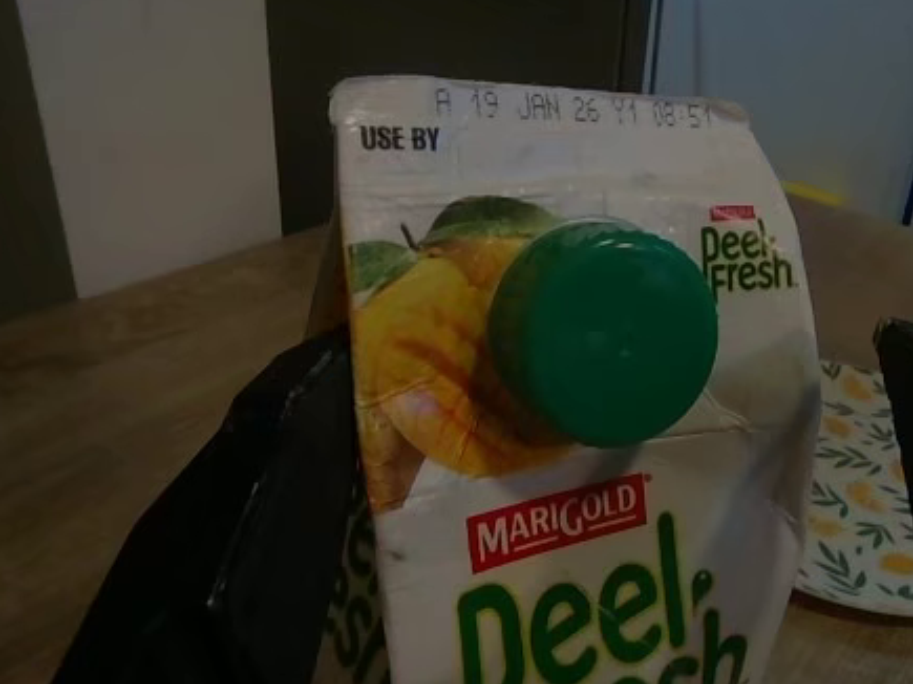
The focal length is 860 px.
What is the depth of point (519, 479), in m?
0.101
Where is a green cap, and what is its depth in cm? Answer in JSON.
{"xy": [603, 315], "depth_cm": 9.5}
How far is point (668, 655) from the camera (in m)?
0.113
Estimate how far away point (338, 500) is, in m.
0.092
